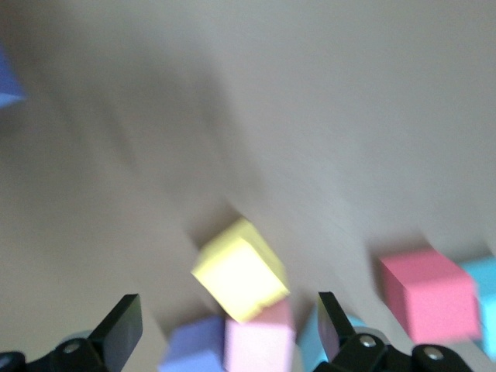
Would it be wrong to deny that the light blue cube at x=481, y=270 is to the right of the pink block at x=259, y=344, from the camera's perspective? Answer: yes
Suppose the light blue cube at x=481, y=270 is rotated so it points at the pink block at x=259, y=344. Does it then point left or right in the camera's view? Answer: left
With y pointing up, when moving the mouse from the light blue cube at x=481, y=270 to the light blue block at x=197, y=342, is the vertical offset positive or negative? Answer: negative
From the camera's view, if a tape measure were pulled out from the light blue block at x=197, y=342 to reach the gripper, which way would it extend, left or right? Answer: right
